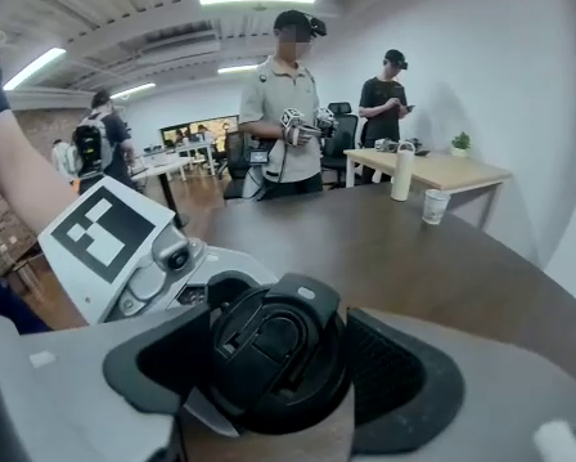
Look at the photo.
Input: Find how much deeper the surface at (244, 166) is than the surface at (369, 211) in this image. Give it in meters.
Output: 1.53 meters
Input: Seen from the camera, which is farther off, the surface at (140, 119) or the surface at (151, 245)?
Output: The surface at (140, 119)
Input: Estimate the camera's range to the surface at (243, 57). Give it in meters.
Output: 3.64 meters
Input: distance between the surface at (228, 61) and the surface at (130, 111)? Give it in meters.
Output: 2.94 meters
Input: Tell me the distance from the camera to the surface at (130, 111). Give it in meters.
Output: 3.68 meters
